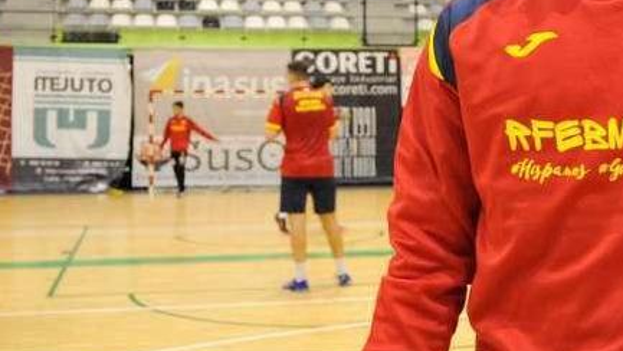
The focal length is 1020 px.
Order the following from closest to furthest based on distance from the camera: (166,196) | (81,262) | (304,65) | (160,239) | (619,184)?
(619,184) < (304,65) < (81,262) < (160,239) < (166,196)

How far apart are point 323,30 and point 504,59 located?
2135 cm

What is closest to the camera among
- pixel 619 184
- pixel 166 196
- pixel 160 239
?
pixel 619 184

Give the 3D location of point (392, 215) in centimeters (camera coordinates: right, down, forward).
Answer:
(13, 7, 168)

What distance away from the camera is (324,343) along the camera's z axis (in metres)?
6.65

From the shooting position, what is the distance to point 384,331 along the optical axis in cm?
159

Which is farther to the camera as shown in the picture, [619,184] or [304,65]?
[304,65]

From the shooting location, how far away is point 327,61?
21.9 m

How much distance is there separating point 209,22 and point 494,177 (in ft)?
72.9

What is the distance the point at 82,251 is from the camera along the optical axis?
1187cm

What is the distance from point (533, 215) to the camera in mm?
1505

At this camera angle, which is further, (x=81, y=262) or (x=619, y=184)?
(x=81, y=262)

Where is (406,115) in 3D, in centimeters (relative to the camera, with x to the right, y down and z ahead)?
(16, -10, 171)

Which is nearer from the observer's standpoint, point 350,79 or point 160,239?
point 160,239

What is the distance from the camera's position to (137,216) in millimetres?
16141

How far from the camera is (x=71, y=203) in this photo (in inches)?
741

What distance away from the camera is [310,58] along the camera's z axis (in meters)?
21.9

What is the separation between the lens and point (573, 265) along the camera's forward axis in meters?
1.47

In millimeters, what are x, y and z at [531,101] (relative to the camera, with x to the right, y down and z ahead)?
(328, -111, 1508)

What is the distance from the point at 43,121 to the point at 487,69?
20.4 metres

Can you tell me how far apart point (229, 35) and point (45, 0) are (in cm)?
414

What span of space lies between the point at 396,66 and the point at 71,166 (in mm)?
7081

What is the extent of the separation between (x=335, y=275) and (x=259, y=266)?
1044 millimetres
